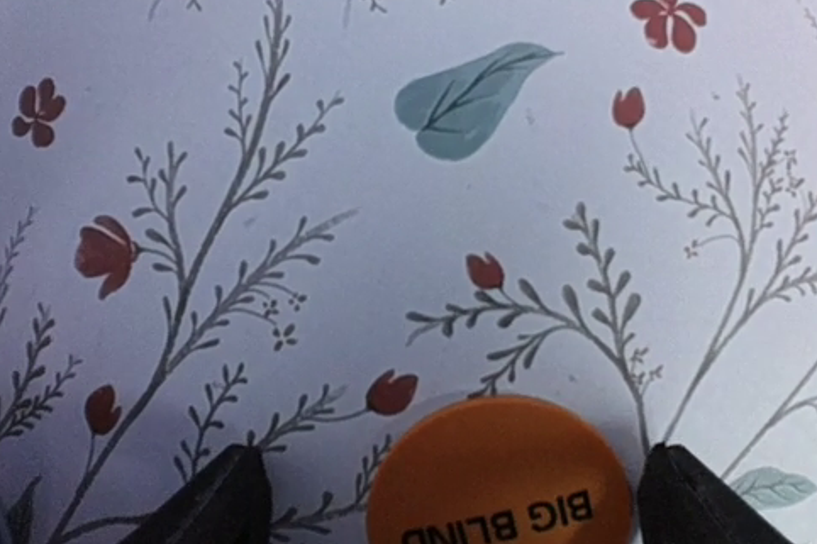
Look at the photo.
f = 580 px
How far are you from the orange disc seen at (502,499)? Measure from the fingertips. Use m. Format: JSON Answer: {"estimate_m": 0.009}
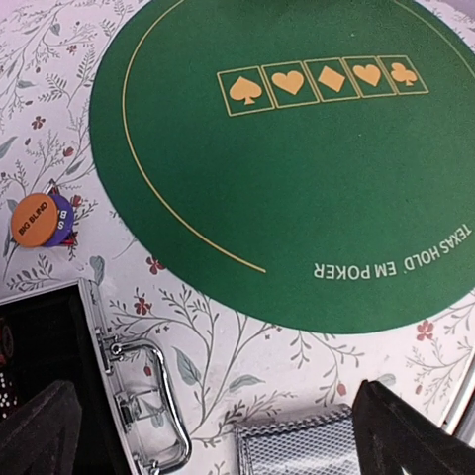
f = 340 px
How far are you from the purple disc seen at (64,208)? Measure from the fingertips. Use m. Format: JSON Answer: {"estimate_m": 0.223}
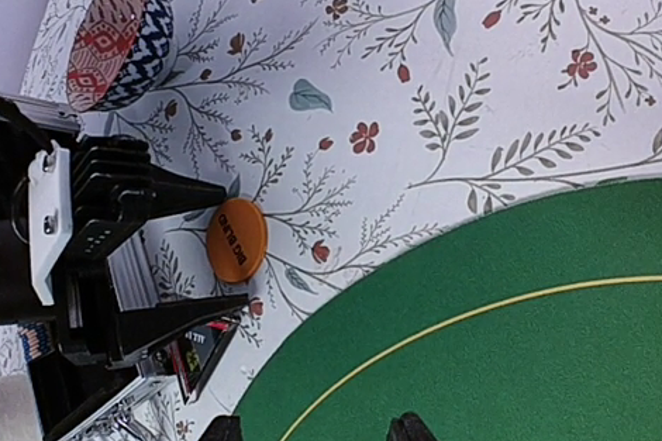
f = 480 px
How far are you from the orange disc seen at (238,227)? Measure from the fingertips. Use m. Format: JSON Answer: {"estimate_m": 0.189}
